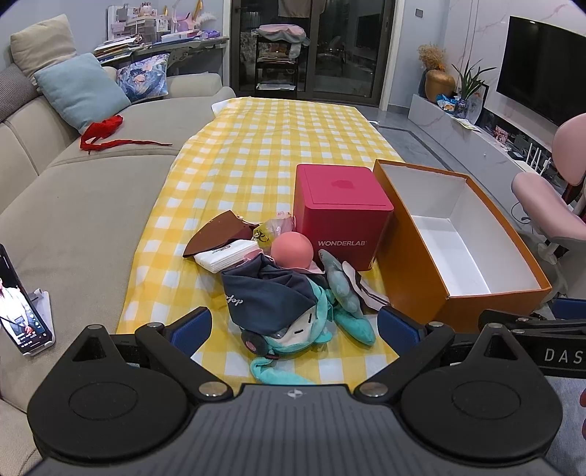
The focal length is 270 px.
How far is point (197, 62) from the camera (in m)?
2.102
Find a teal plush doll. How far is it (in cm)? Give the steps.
Position in the image: (348, 316)
Endpoints: (320, 249), (361, 342)
Size in the image = √((361 − 320)² + (342 − 249)²) = 102 px
Actual size ≈ 12.8 cm
Depth = focal length × actual size ÷ size in the image = 270 × 12.8 ÷ 102 = 33.9 cm
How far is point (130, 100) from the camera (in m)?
1.101
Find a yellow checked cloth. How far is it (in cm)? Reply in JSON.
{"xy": [238, 164], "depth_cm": 61.6}
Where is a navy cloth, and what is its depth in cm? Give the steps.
Position in the image: (267, 296)
Endpoints: (229, 311), (304, 276)
Size in the image = √((304 − 229)² + (311 − 276)²) = 83 px
Actual size ≈ 9.3 cm
Depth = focal length × actual size ÷ size in the image = 270 × 9.3 ÷ 83 = 30.3 cm
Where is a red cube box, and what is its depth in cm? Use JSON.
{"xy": [342, 209], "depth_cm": 31.8}
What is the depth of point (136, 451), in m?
0.033
